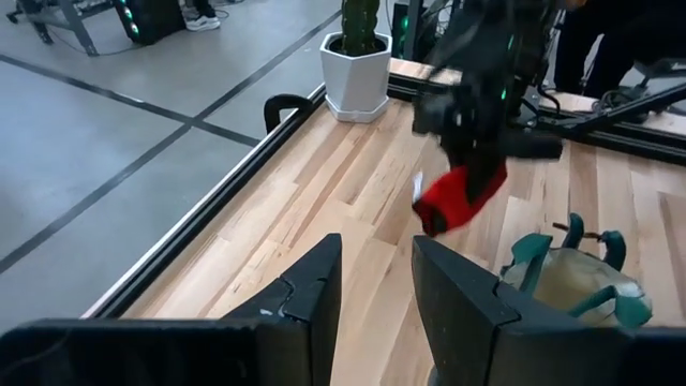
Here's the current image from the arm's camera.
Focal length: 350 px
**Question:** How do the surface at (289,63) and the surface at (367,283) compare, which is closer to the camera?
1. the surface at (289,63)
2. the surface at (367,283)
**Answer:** 2. the surface at (367,283)

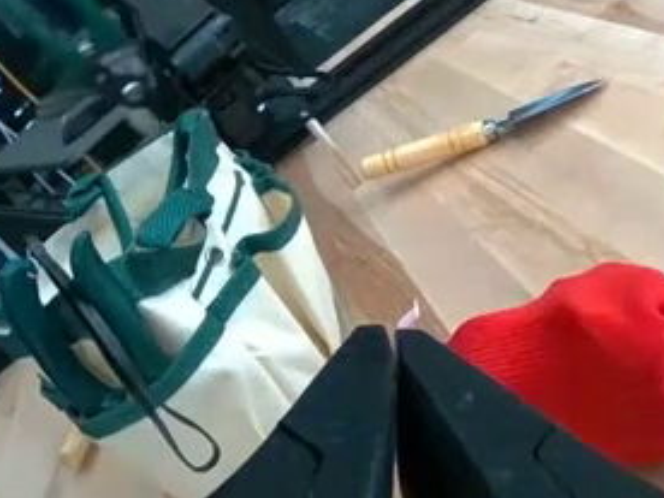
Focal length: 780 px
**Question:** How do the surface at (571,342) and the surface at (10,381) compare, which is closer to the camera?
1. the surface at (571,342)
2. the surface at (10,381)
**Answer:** 1. the surface at (571,342)

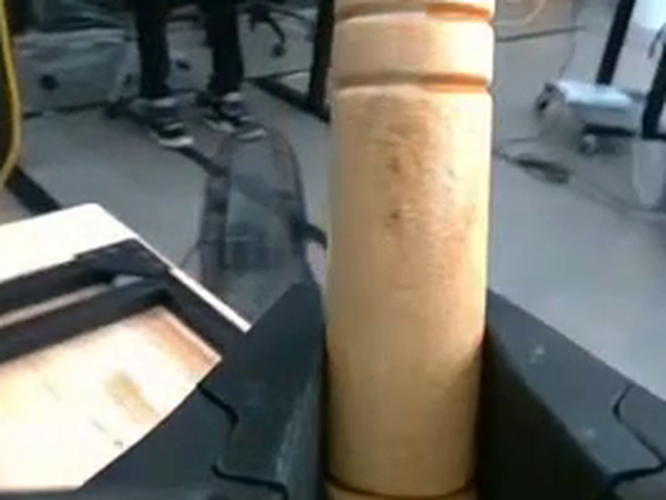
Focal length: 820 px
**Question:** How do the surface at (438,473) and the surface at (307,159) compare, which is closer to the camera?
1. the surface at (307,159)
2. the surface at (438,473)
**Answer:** 2. the surface at (438,473)

